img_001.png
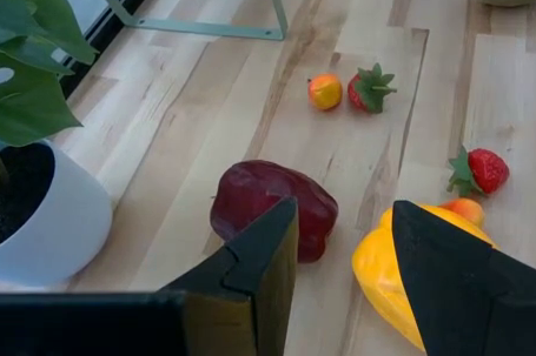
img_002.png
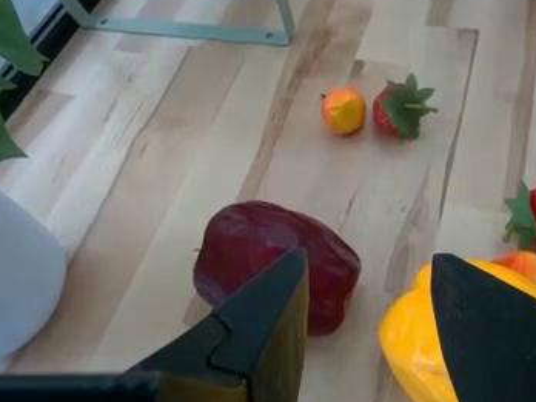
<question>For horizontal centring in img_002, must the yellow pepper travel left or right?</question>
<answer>left</answer>
